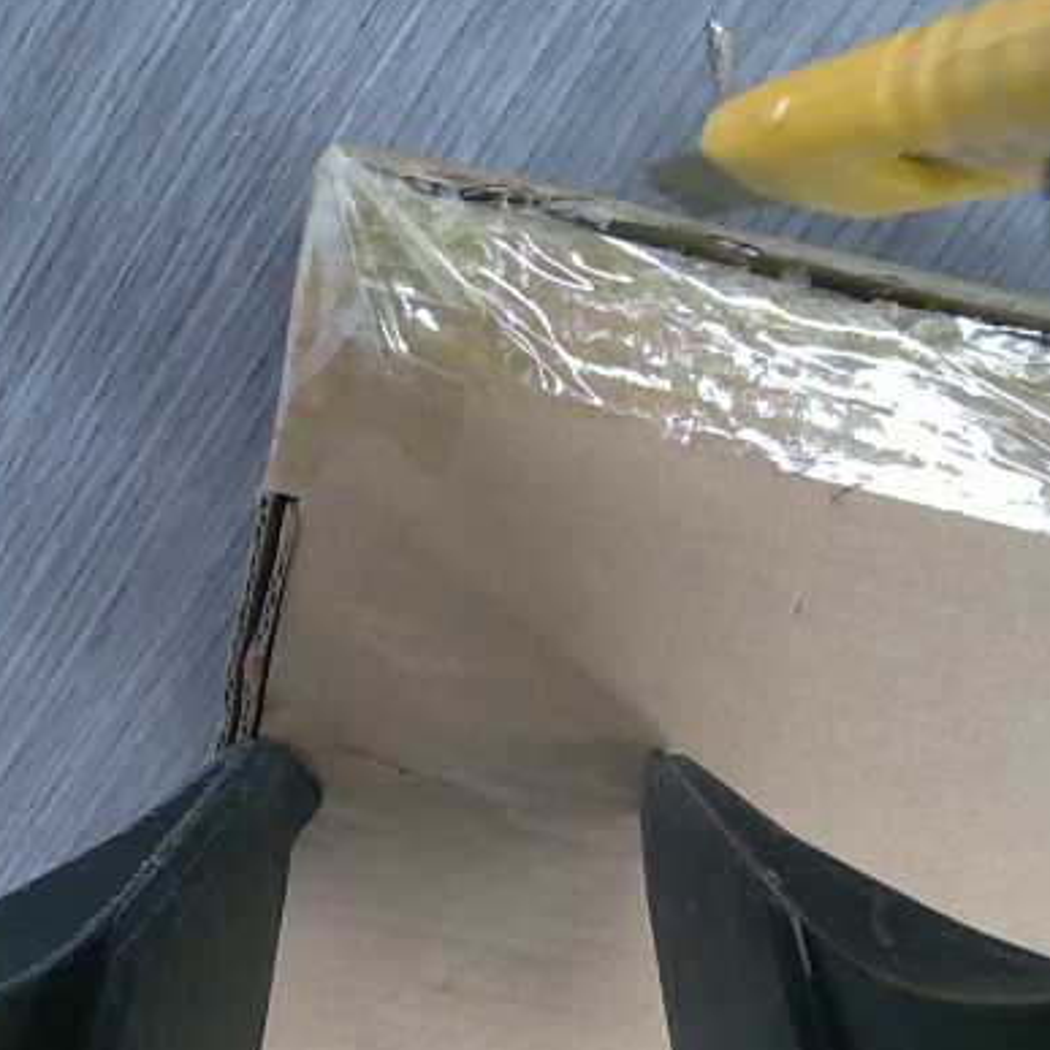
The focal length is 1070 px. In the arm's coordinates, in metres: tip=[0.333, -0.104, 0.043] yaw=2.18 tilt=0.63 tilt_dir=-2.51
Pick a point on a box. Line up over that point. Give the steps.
Box: pixel (969, 568)
Where the gripper would land: (464, 770)
Error right in the image: about 0.067 m
Error up in the image: about 0.029 m
Image right, in the arm's axes = (cos(yaw), sin(yaw)) = (cos(2.18), sin(2.18)) = (-0.572, 0.820)
Image up, in the arm's axes = (-sin(yaw), cos(yaw)) = (-0.820, -0.572)
Move = error right * image right + error up * image up = 0.067 * (-0.572, 0.820) + 0.029 * (-0.820, -0.572) = (-0.062, 0.038) m
Goal = tip + move = (0.333, -0.104) + (-0.062, 0.038) = (0.271, -0.066) m
Distance to move = sqrt((-0.062)^2 + 0.038^2) = 0.073 m
Lined up already (within 0.02 m)? 0.073 >= 0.02, so no
